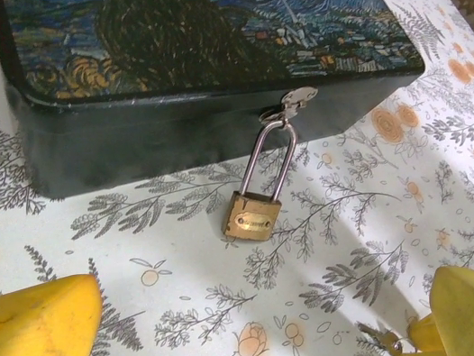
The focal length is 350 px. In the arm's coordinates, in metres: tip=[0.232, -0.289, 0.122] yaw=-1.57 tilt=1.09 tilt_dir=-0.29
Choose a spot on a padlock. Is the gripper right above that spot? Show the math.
Padlock: at (253, 214)
Spot straight below the gripper: (165, 330)
Gap right in the image ≈ 0.038 m
Gap up in the image ≈ 0.061 m
Image right, in the arm's axes = (cos(yaw), sin(yaw)) = (cos(-1.57), sin(-1.57)) = (0.001, -1.000)
Image up, in the arm's axes = (-sin(yaw), cos(yaw)) = (1.000, 0.001)
Move = gap right * image right + gap up * image up = 0.038 * (0.001, -1.000) + 0.061 * (1.000, 0.001) = (0.061, -0.038) m
Goal = tip + move = (0.232, -0.289) + (0.061, -0.038) = (0.293, -0.327) m
Distance to move = sqrt(0.061^2 + (-0.038)^2) = 0.072 m
Lined up (within 0.02 m)? 0.072 >= 0.02, so no
